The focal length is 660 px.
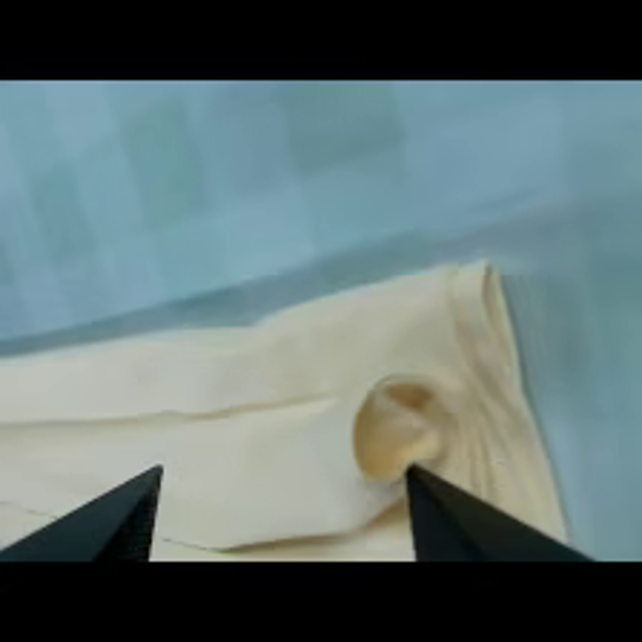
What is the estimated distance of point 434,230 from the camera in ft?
0.616

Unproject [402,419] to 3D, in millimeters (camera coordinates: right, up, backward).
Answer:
(40, -20, -211)

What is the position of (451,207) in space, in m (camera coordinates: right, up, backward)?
(0.048, 0.041, -0.182)

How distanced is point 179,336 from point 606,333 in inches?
6.44

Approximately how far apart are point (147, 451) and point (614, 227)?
0.701 ft

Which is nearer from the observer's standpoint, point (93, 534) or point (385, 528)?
point (93, 534)

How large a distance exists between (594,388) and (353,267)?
7.8 centimetres

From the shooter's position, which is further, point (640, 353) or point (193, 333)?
point (193, 333)

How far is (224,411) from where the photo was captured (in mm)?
264

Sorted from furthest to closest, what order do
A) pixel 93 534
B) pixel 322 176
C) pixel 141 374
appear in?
pixel 141 374 → pixel 322 176 → pixel 93 534

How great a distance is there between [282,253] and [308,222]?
16 mm

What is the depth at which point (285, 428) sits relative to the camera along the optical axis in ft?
0.806

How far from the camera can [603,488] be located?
0.589ft

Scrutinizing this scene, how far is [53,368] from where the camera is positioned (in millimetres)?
338

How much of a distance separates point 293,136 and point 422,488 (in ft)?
0.377

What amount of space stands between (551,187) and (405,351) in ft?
0.202

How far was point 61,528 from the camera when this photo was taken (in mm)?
146

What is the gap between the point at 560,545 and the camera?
0.141 meters

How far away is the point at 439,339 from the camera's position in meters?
0.192

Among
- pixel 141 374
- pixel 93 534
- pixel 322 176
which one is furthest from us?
pixel 141 374

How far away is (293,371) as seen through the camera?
0.232 meters

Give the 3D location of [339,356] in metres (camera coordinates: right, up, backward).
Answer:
(0.020, 0.000, -0.219)

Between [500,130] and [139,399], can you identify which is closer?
[500,130]
